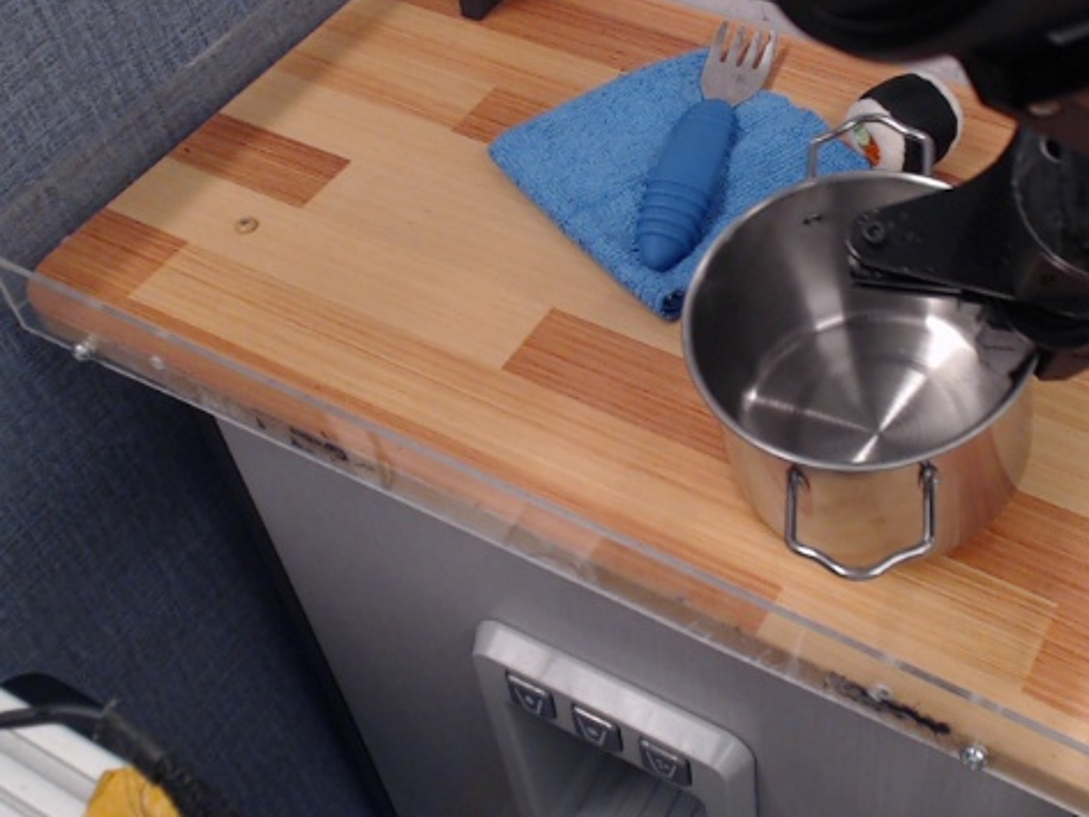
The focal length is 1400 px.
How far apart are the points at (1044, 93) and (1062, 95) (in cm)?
0.3
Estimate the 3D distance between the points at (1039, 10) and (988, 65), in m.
0.02
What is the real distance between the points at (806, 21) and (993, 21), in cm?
2.4
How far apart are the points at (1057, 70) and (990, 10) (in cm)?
4.6
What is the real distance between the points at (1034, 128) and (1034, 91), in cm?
0.8
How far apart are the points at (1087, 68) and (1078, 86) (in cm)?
0.3
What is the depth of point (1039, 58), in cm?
19.4
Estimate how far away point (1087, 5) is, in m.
0.17
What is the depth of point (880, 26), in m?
0.16
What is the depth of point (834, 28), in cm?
16.1
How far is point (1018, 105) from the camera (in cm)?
19.5
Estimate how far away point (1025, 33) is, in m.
0.18
